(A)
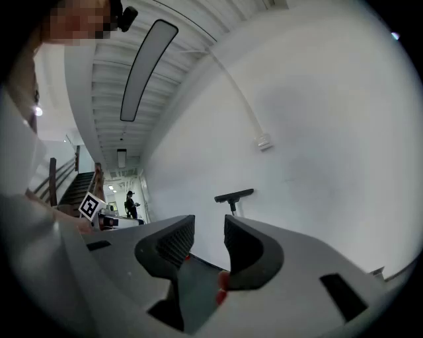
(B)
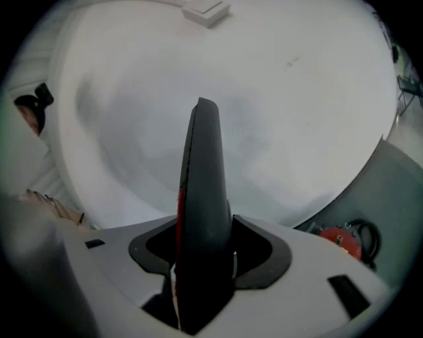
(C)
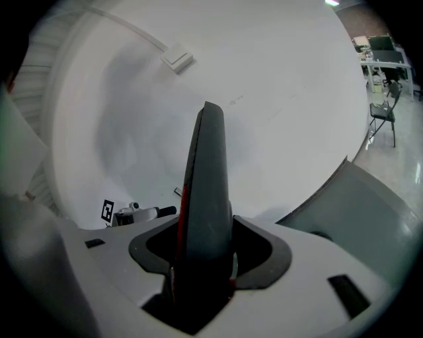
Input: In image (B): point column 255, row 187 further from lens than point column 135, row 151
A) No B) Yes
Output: B) Yes
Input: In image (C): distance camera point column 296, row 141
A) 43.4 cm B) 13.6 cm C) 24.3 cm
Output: A) 43.4 cm
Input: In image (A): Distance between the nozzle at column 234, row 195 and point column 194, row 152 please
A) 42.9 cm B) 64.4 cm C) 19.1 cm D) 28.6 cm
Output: B) 64.4 cm
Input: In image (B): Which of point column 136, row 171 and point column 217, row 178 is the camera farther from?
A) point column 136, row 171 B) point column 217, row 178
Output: A) point column 136, row 171
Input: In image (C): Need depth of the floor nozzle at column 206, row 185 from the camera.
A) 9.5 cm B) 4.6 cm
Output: A) 9.5 cm
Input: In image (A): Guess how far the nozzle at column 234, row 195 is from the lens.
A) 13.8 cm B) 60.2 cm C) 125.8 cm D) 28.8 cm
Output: B) 60.2 cm
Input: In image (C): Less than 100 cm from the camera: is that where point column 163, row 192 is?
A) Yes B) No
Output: A) Yes
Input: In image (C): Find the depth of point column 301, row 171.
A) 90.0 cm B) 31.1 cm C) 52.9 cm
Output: C) 52.9 cm
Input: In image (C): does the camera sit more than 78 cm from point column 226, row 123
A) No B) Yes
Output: A) No
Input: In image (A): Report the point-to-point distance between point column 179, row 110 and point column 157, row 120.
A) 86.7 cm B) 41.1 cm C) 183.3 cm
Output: A) 86.7 cm
